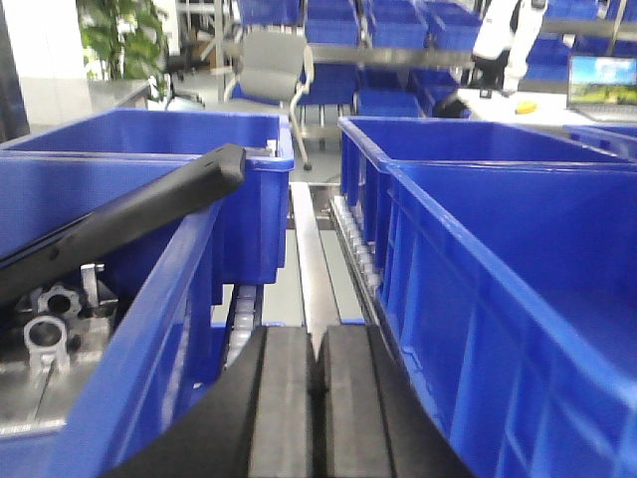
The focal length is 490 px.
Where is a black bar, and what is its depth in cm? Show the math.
Position in the image: (129, 209)
Opposite edges: (107, 202), (128, 242)
Apparent span = √((128 − 107)² + (242 − 202)²) = 45 px
Actual span ≈ 4.1 cm
Depth = focal length × actual span / apparent span = 490 × 4.1 / 45 = 44.6 cm
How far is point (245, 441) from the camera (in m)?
0.08
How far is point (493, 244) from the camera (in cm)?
63.5
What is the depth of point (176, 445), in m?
0.07
